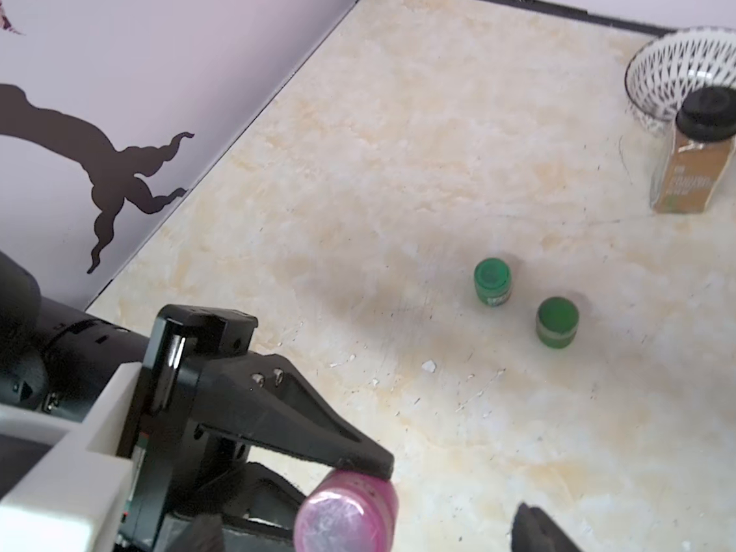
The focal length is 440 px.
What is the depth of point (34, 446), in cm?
11.1
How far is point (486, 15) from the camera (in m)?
0.610
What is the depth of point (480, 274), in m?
0.410
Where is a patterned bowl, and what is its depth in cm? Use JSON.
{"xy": [690, 58], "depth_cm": 43.2}
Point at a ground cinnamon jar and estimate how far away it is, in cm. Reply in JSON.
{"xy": [712, 115], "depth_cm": 32.8}
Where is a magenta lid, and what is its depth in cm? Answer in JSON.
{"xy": [348, 513], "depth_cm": 14.6}
